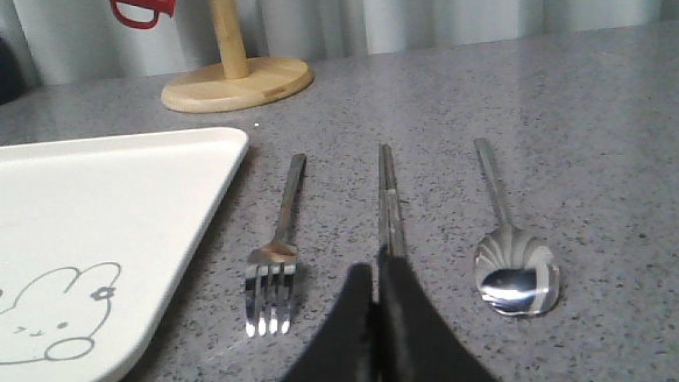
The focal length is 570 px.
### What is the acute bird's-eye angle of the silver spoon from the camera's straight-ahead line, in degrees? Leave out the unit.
6

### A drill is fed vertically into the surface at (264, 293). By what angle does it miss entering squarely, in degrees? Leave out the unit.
37

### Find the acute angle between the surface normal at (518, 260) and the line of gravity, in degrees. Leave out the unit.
8

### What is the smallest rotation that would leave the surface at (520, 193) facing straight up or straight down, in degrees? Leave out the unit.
0

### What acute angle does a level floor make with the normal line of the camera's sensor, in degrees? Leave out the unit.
28

